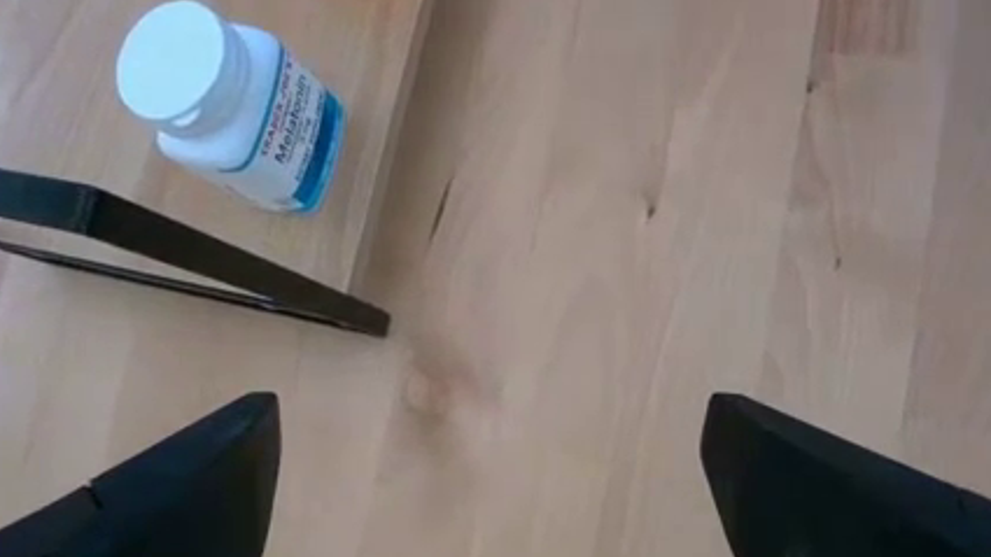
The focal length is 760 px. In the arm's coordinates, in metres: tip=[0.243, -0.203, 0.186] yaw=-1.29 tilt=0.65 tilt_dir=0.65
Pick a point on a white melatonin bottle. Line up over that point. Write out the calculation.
White melatonin bottle: pixel (232, 92)
Where the gripper would land: (584, 479)
Gap right in the picture ≈ -0.092 m
Gap up in the picture ≈ 0.115 m
Picture right, in the arm's axes = (cos(yaw), sin(yaw)) = (cos(-1.29), sin(-1.29)) = (0.277, -0.961)
Picture up, in the arm's axes = (-sin(yaw), cos(yaw)) = (0.961, 0.277)
Move = gap right × picture right + gap up × picture up = -0.092 × (0.277, -0.961) + 0.115 × (0.961, 0.277) = (0.085, 0.120) m
Target = tip + move = (0.243, -0.203) + (0.085, 0.120) = (0.328, -0.083) m
Distance to move = √(0.085² + 0.120²) = 0.147 m
Lined up before the move (within 0.02 m)? 0.147 ≥ 0.02, so no
